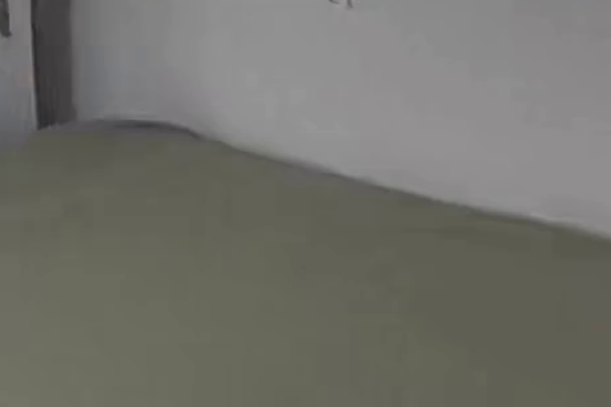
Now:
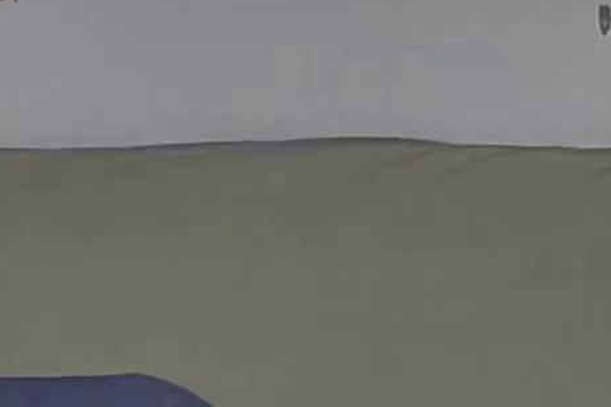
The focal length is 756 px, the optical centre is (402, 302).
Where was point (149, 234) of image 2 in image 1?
[502, 339]
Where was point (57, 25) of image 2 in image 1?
[393, 47]
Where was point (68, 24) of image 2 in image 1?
[406, 48]
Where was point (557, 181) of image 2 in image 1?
out of view
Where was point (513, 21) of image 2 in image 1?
out of view
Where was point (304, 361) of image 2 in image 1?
out of view
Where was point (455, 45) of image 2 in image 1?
out of view
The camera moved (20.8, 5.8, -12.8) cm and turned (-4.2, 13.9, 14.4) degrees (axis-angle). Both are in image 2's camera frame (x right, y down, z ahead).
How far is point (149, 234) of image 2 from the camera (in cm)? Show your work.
In image 1: (502, 339)
Lens distortion: too large to triangulate
Depth ≈ 81.7 cm
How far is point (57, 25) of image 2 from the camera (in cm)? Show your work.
In image 1: (393, 47)
Lens distortion: too large to triangulate
Depth ≈ 113.5 cm
